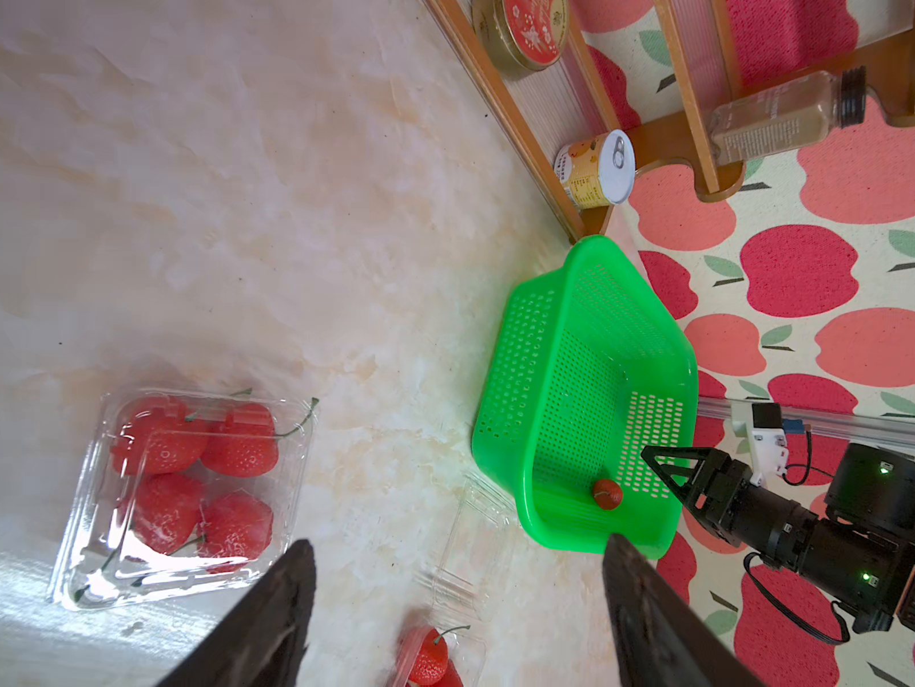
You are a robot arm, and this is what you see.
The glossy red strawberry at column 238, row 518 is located 17.2cm from the end effector's fingertips.
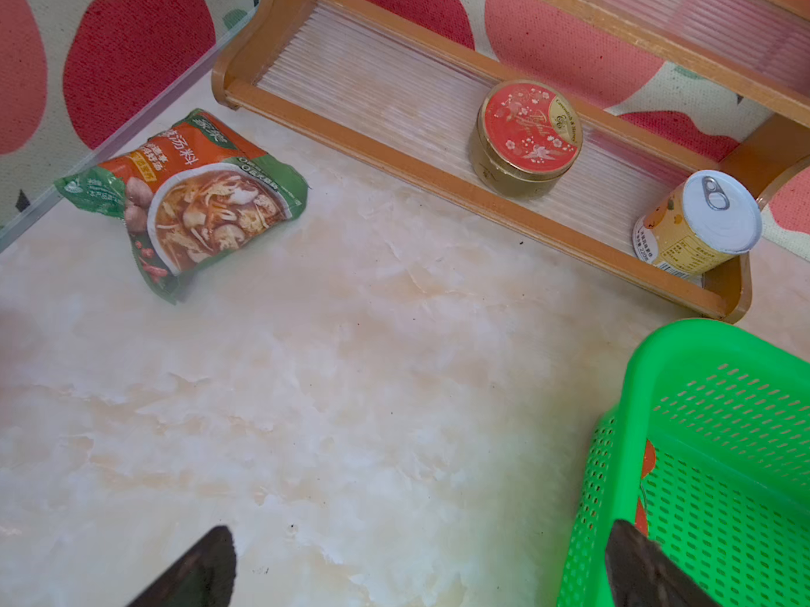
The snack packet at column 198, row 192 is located 29.3cm from the end effector's fingertips.
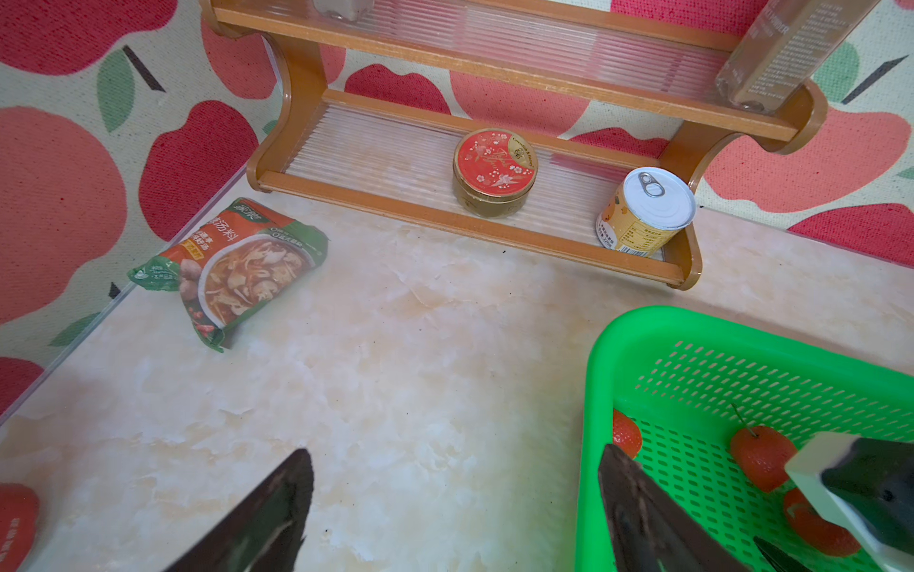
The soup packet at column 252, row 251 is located 30.2cm from the end effector's fingertips.
